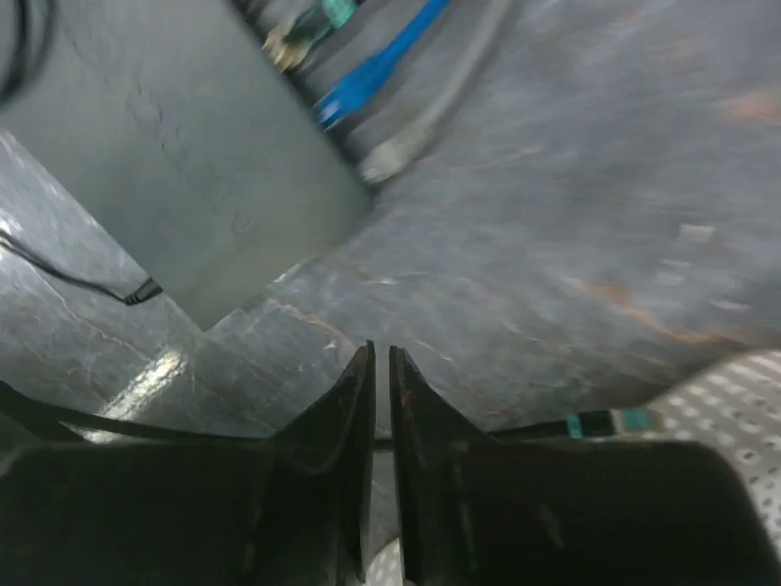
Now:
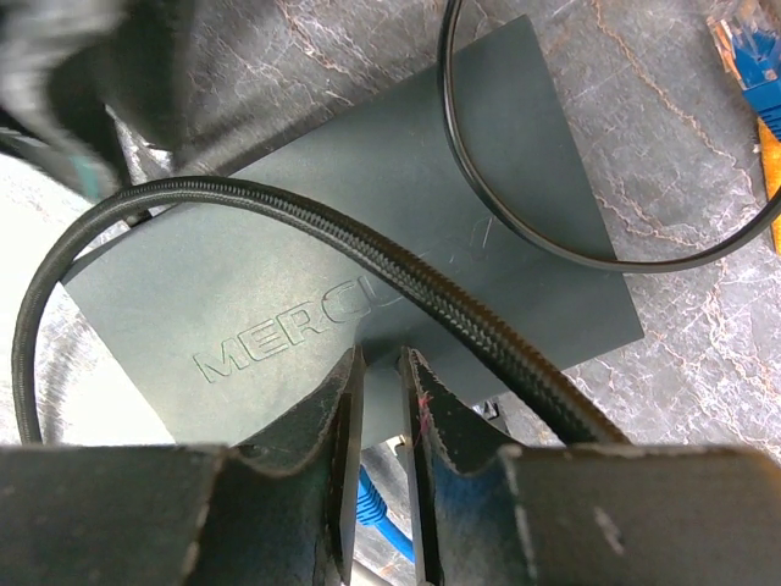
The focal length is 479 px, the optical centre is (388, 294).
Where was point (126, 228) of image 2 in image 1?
out of view
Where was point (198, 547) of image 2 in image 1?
on the gripper
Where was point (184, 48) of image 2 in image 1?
moved
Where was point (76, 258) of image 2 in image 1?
out of view
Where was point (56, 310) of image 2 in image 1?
out of view
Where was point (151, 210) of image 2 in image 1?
out of view
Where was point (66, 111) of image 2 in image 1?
out of view
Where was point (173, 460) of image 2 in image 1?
on the gripper
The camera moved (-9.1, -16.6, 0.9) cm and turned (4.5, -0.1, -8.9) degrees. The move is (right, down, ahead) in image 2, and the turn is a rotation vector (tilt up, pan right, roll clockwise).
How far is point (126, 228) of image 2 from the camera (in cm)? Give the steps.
In image 1: out of view, so can't triangulate
Depth: about 15.7 cm
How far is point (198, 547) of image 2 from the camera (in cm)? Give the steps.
In image 1: it moves with the camera, so can't triangulate
Depth: about 3.0 cm
